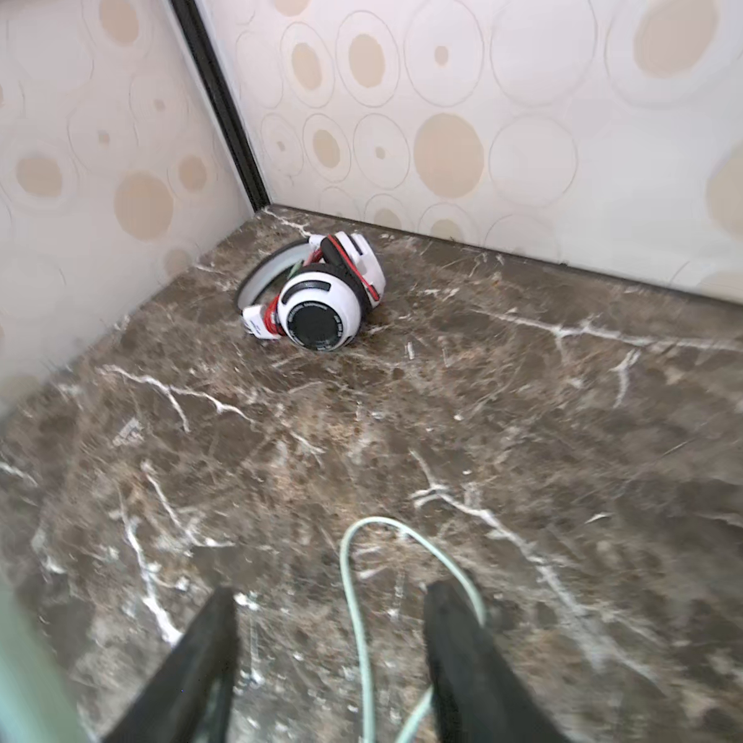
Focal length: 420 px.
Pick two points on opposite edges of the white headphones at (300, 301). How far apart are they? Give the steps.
Physical span ~ 18.4 cm
Opposite edges: (244, 325), (380, 268)
Span in pixels = sqrt((380 - 244)**2 + (325 - 268)**2) = 147 px
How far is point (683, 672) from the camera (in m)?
0.257
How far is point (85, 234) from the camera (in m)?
0.681
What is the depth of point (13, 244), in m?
0.615
